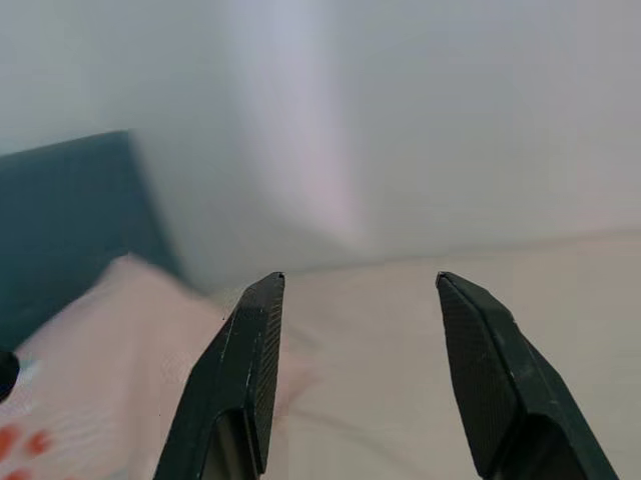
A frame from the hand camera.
Which one's further back, point (308, 138) or point (219, 410)? -> Point (308, 138).
Which is closer: point (290, 405), point (435, 197)? -> Point (290, 405).
How far into the scene is point (274, 114), counting from the camera in inches? -> 33.9 inches.
Judging from the image, how far is point (435, 197) from point (454, 99) in inches? -> 8.1 inches.
